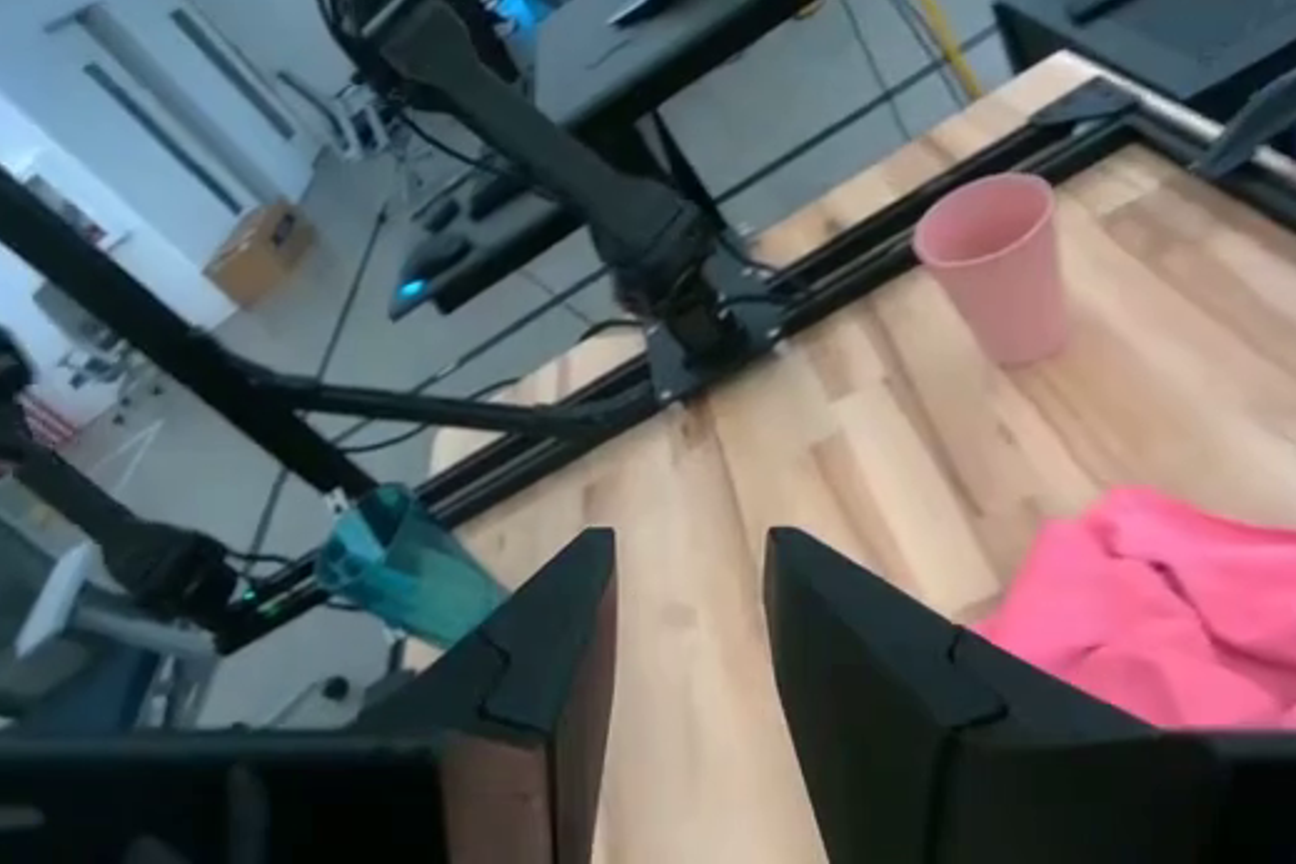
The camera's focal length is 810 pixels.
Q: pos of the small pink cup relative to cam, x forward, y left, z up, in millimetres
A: 490, -232, 83
